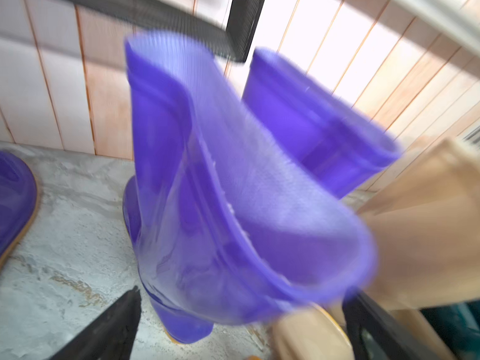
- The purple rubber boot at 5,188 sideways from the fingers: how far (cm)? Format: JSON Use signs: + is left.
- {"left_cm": 28.0}
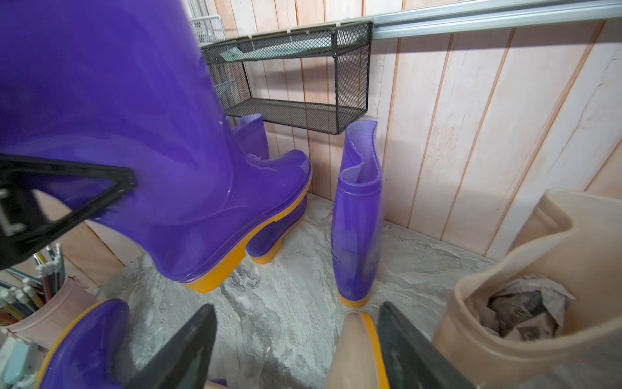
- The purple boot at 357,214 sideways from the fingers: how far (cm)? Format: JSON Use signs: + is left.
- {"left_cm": -6.3}
